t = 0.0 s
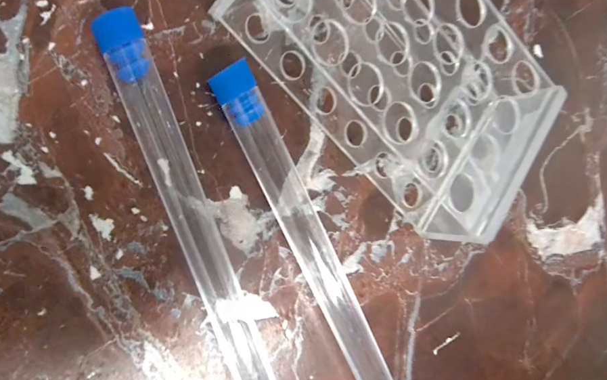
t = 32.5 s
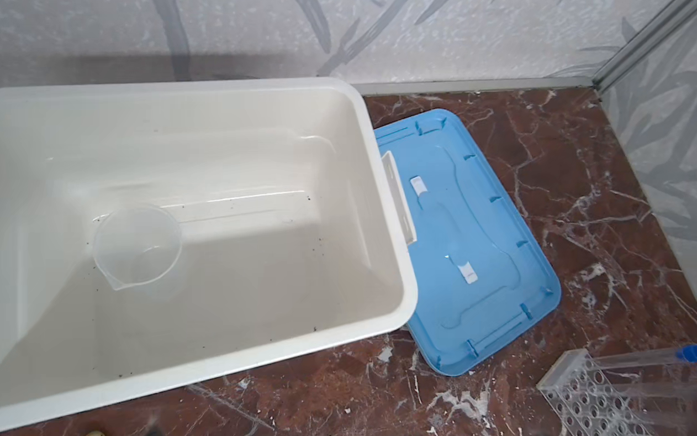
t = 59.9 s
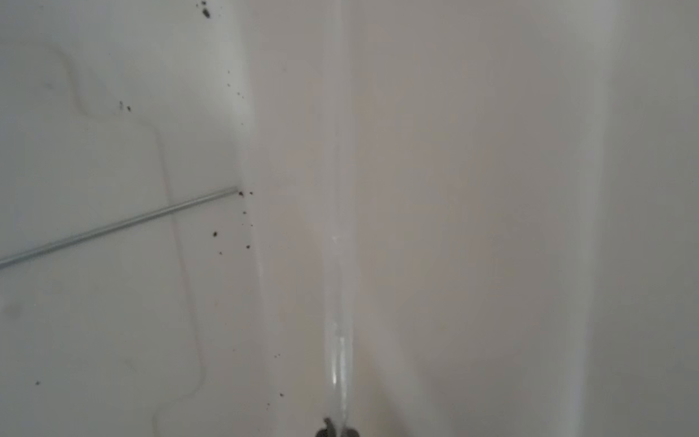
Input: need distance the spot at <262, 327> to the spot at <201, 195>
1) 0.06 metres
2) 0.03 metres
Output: 1
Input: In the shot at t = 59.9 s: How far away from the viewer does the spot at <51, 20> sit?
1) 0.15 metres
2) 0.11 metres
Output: 2
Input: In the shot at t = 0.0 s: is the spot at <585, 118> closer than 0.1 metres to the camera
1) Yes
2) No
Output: 2
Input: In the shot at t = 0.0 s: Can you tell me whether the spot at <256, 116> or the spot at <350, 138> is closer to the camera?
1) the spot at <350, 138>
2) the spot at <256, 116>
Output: 2
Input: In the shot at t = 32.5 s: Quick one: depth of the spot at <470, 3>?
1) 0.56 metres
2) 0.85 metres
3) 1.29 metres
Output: 1
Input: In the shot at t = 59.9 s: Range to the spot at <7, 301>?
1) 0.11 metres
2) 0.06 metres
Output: 1
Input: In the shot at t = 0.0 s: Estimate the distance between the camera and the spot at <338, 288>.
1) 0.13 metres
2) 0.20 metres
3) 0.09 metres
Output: 2
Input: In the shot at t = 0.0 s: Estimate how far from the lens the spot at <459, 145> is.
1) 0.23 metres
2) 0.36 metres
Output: 1
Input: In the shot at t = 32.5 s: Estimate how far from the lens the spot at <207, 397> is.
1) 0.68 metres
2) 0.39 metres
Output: 2
